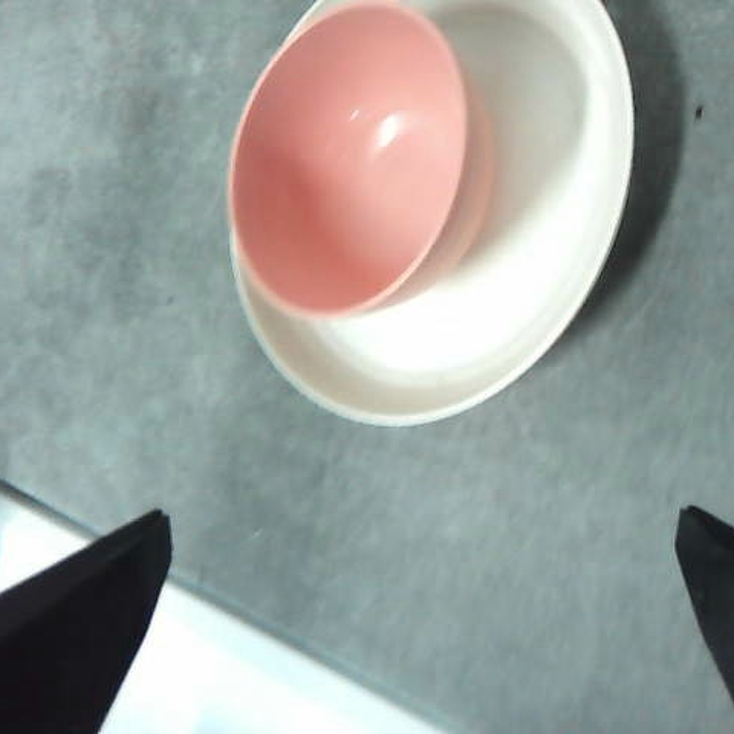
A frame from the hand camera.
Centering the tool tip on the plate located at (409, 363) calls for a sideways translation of 0.7 cm to the left.
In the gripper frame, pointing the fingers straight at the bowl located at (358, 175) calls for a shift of 3.1 cm to the left and 3.8 cm up.
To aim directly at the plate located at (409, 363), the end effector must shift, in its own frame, down.
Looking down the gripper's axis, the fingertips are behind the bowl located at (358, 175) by 23.2 cm.
